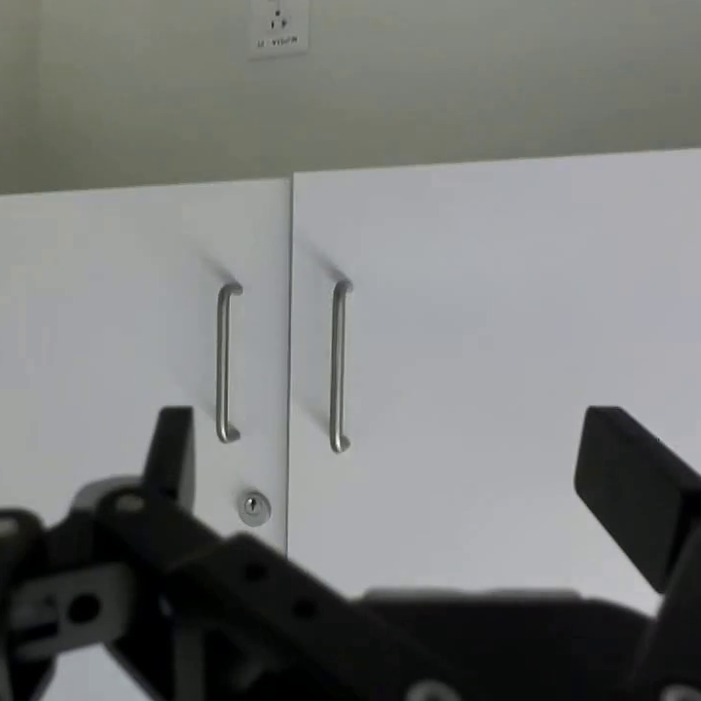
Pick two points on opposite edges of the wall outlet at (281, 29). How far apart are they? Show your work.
Real size ≈ 7.1 cm
Edge pixels: (250, 29), (308, 29)
Size in the image = 308 - 250 = 58 px
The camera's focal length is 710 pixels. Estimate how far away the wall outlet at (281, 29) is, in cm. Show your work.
Distance from the camera = focal length * real size / size in the image = 710 * 7.1 / 58 = 86.9 cm
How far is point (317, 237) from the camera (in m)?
0.476
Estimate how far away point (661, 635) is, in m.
0.077
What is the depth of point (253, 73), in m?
0.869
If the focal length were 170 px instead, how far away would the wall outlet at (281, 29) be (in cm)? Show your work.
Distance from the camera = focal length * real size / size in the image = 170 * 7.1 / 58 = 20.8 cm
